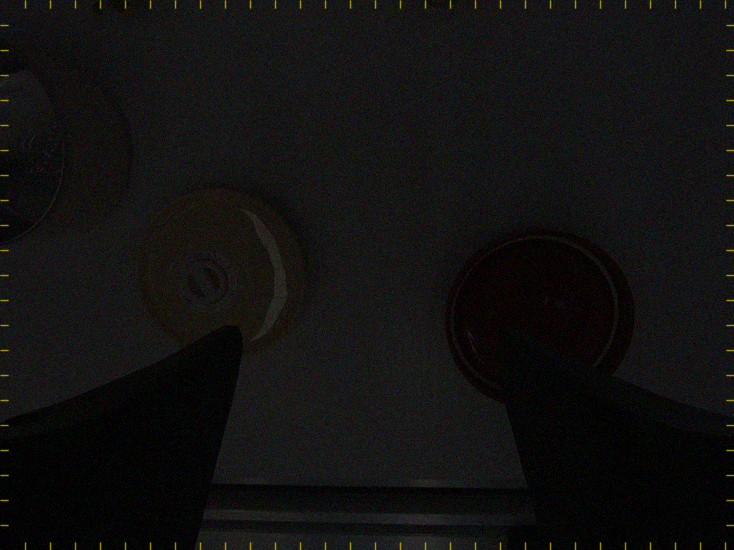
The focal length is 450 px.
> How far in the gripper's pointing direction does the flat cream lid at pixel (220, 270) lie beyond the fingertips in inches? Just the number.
4.5
